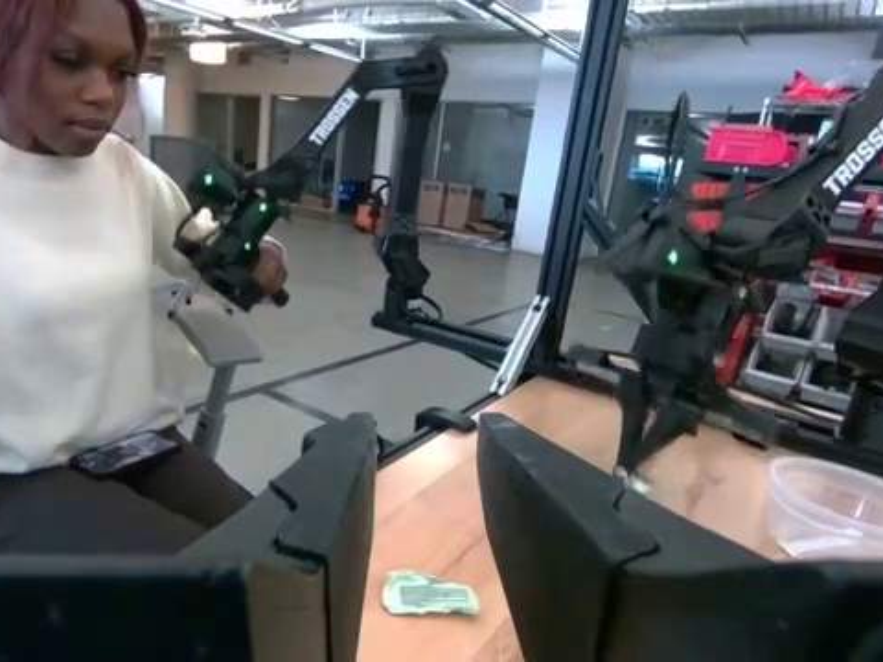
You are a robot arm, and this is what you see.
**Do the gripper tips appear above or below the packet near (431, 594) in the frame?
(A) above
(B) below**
A

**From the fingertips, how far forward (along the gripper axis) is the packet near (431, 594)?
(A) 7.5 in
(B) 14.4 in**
A

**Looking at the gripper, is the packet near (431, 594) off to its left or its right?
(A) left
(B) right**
B

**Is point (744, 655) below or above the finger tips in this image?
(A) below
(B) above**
A

